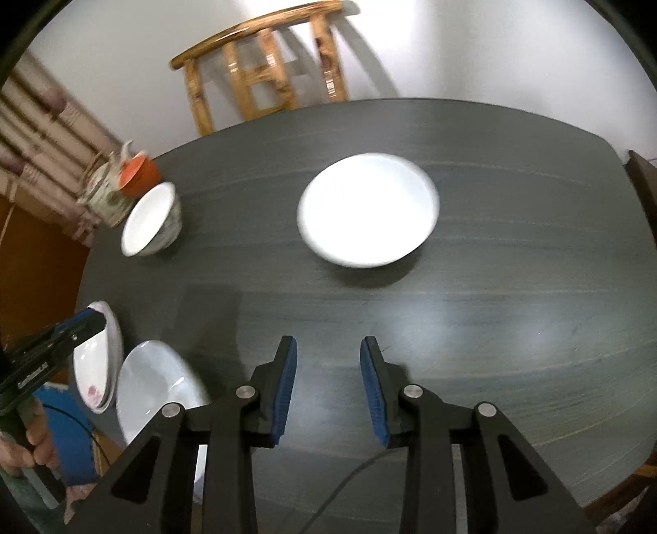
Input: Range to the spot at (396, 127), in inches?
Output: The camera is 11.3 inches from the spot at (396, 127).
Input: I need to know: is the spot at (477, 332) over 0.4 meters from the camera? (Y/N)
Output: N
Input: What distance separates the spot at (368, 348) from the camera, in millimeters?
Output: Roughly 104 millimeters.
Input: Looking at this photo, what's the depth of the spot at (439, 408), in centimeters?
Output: About 6.5 centimeters from the camera.
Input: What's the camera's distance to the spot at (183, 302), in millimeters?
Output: Close to 278 millimeters.
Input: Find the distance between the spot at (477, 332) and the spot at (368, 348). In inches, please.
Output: 5.7 inches
